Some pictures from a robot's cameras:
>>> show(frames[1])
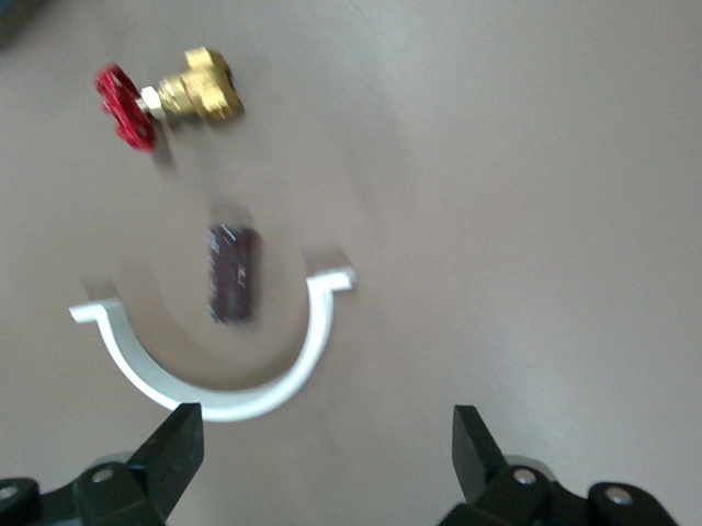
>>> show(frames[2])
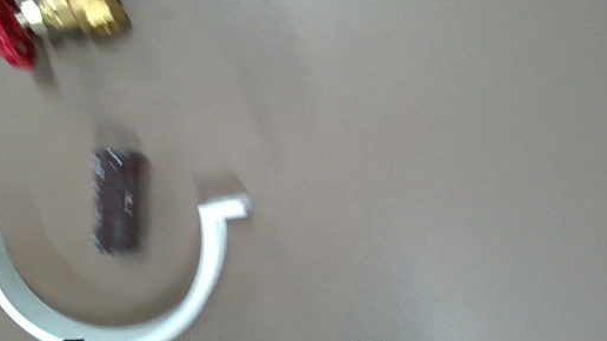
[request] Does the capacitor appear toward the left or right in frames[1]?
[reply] Left
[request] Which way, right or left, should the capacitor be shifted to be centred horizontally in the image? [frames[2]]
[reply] Right
